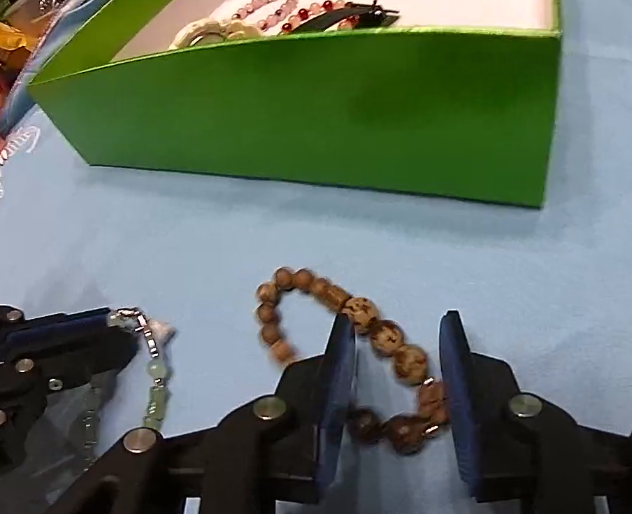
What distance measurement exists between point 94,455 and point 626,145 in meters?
0.25

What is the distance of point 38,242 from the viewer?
234 mm

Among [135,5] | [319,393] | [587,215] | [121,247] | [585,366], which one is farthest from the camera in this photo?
[135,5]

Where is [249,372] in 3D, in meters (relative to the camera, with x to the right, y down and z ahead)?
(-0.024, 0.040, 0.146)

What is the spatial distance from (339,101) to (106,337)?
0.12 metres

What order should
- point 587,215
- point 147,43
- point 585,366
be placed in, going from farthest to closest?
point 147,43 > point 587,215 > point 585,366

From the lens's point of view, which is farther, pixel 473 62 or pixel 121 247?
pixel 121 247

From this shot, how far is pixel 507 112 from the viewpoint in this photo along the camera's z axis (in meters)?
0.11

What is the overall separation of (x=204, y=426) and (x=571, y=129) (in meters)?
0.19

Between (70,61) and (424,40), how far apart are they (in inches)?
9.30

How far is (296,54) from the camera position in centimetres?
11.9

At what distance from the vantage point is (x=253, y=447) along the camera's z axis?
0.07m

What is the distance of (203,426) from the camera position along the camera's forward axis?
0.14 metres

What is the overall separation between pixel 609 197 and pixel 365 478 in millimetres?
130

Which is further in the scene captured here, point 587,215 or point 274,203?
point 274,203

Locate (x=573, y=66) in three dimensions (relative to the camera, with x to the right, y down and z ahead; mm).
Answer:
(125, -94, 170)

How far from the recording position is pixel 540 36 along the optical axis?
0.273 feet

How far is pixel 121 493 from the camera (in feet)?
0.20

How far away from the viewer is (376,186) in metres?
0.16

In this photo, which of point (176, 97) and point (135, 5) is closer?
point (176, 97)

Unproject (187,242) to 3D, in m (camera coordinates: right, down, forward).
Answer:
(-0.058, -0.006, 0.188)

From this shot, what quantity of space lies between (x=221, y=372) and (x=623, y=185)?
0.543ft

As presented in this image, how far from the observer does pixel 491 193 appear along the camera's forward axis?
142 millimetres
